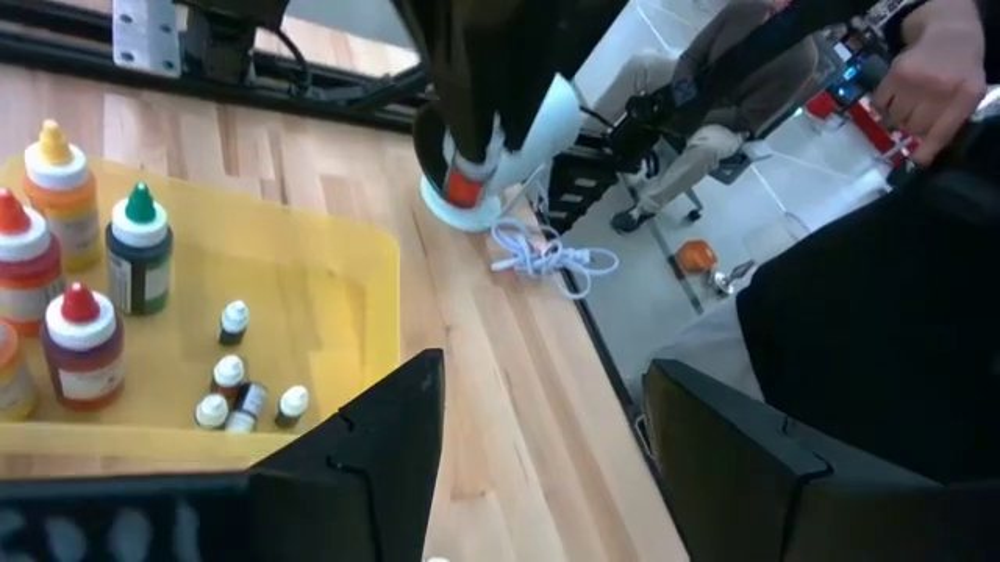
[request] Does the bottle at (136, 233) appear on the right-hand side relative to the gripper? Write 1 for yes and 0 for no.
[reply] 0
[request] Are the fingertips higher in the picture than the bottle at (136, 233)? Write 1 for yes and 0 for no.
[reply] 0.
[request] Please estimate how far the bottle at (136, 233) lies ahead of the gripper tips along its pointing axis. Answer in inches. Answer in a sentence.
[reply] The approach depth from the fingertips to the bottle at (136, 233) is about 7.5 inches.
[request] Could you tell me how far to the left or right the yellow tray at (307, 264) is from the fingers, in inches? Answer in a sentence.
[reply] The left/right gap between the gripper fingers and the yellow tray at (307, 264) measures 7.4 inches left.
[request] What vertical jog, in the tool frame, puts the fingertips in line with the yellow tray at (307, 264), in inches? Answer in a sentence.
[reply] The TCP, moving up or down in gripper coordinates to center on the yellow tray at (307, 264), needs to go 3.2 inches down.
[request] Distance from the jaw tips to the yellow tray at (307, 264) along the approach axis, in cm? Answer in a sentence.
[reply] The remaining forward travel before the fingers are even with the yellow tray at (307, 264) is 33.5 centimetres.
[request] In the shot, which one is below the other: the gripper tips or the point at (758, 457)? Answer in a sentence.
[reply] The point at (758, 457) appears below the gripper tips in the shot.
